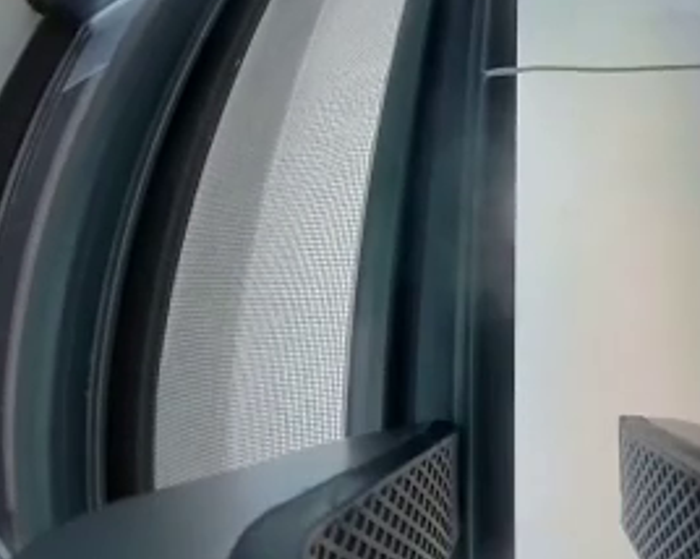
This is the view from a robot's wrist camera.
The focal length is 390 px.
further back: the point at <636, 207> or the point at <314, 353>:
the point at <314, 353>
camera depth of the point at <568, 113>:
17.1 cm
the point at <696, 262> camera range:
12.4 cm
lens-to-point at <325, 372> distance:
21.4 cm
